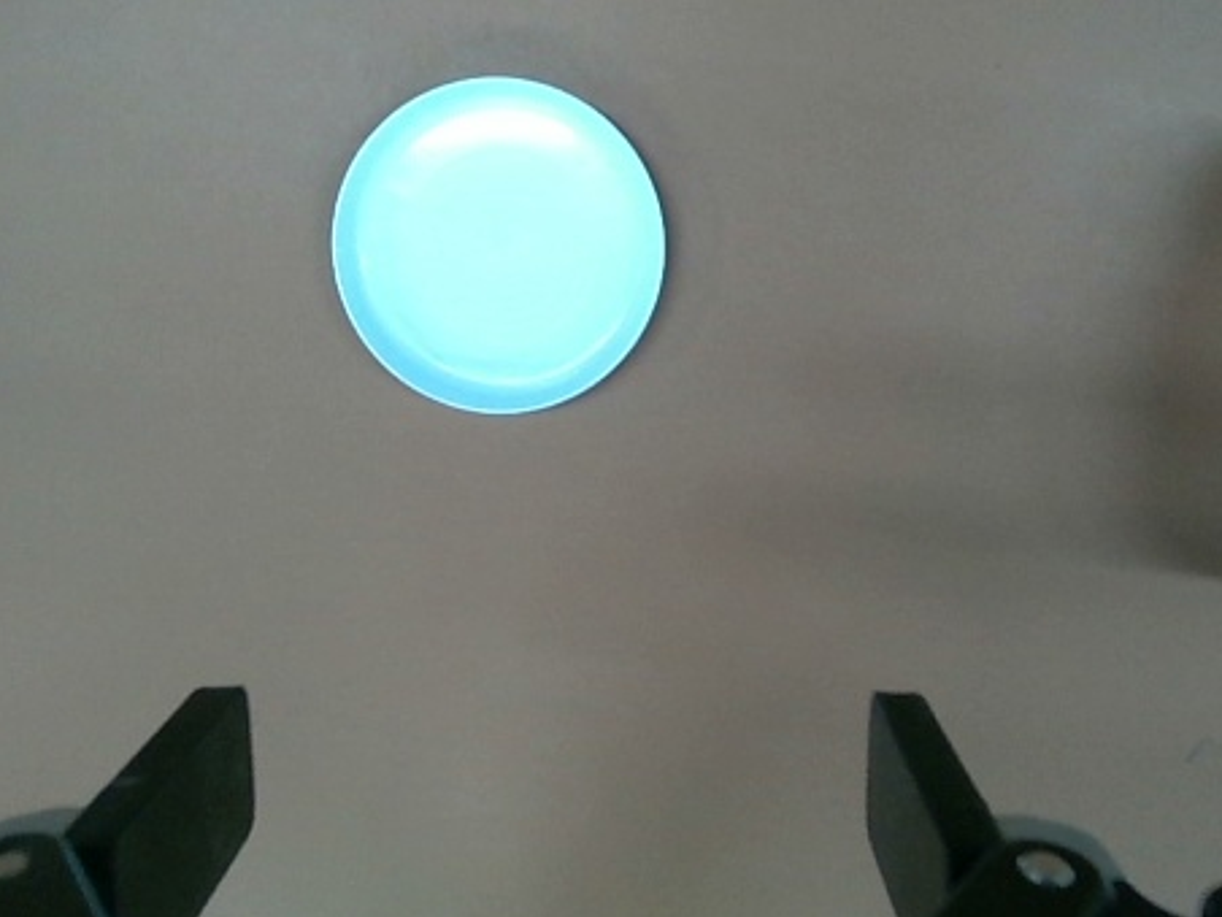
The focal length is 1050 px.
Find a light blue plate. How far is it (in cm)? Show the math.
Pixel: (498, 223)
Opposite edges: (498, 79), (498, 412)
Size in pixels = 412 - 79 = 333 px
True size ≈ 18.4 cm
Depth = focal length * true size / size in pixels = 1050 * 18.4 / 333 = 58.0 cm
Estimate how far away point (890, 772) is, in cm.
14.0
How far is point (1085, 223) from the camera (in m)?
0.579
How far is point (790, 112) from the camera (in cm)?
57.8
